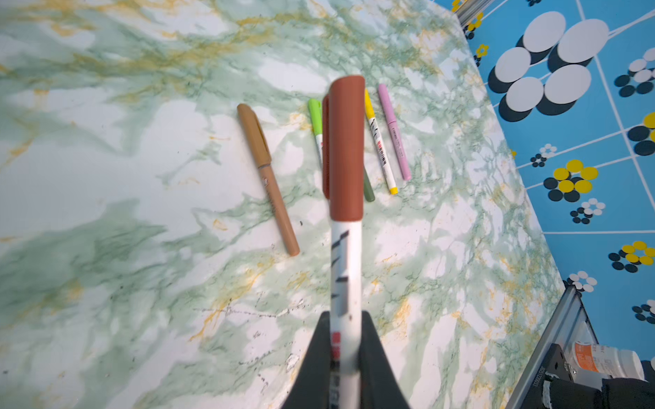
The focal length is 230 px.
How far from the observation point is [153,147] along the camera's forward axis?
0.187 meters

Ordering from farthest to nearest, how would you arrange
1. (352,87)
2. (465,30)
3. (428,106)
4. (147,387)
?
1. (465,30)
2. (428,106)
3. (147,387)
4. (352,87)

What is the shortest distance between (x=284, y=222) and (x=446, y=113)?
0.377 meters

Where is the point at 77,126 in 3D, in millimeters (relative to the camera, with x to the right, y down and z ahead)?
(-168, -50, 169)

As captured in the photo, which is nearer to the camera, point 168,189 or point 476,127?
point 168,189

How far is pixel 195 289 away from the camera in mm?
181

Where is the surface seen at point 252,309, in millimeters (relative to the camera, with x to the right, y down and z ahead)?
(-58, 77, 196)

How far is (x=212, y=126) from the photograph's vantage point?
8.31 inches

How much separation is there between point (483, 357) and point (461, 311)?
0.215ft

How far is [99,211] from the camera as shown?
0.165 meters

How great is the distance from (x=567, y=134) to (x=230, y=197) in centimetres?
71.5

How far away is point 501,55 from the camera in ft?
1.849

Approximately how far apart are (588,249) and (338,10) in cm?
71.5

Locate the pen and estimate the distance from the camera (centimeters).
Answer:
(346, 271), 7.3 centimeters

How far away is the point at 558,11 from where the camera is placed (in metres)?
0.464

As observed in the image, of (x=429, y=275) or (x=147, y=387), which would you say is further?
(x=429, y=275)

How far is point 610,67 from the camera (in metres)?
0.421

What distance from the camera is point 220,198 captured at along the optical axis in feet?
0.662
